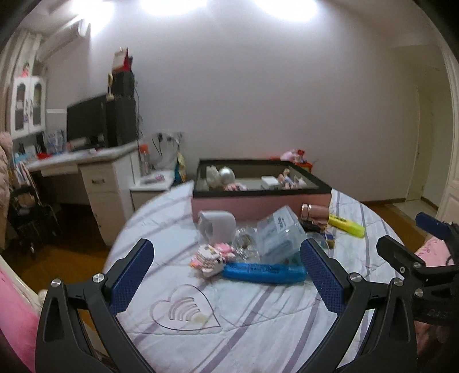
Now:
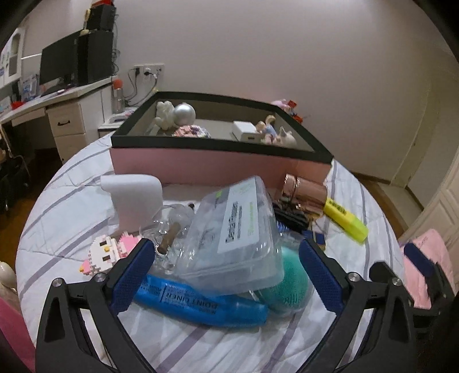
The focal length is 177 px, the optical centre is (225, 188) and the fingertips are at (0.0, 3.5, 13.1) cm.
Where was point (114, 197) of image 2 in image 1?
[210, 224]
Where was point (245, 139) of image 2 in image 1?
[272, 188]
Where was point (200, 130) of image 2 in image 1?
[242, 186]
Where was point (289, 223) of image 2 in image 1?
[309, 231]
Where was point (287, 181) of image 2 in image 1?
[303, 208]
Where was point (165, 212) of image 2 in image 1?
[237, 231]
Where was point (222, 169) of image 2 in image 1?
[263, 207]
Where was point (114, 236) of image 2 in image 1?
[210, 245]
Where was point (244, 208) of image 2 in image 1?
[284, 218]
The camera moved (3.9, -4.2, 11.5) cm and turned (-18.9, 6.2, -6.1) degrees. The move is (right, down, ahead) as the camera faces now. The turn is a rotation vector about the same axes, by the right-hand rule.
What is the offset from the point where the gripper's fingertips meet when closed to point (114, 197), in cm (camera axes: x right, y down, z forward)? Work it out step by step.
In image 1: (210, 224)
Lens distortion: too large to triangulate
Estimated depth ≈ 11.6 cm
Right of the camera ≈ -8.5 cm
Down from the camera ≈ 0.7 cm
Offset = (right, down, depth) − fingertips = (-8.5, 0.7, 11.6) − (0.0, 3.5, 13.1) = (-8.5, -2.8, -1.5) cm
Is that point where the fingertips would close? no
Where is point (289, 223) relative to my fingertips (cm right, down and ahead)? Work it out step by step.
In image 1: (309, 231)
Lens distortion: too large to triangulate
Estimated depth ≈ 16.1 cm
Right of the camera ≈ 6.2 cm
Down from the camera ≈ 3.3 cm
Offset = (right, down, depth) − fingertips = (6.2, 3.3, 16.1) − (0.0, 3.5, 13.1) = (6.2, -0.2, 3.0) cm
Is that point where the fingertips would close? no
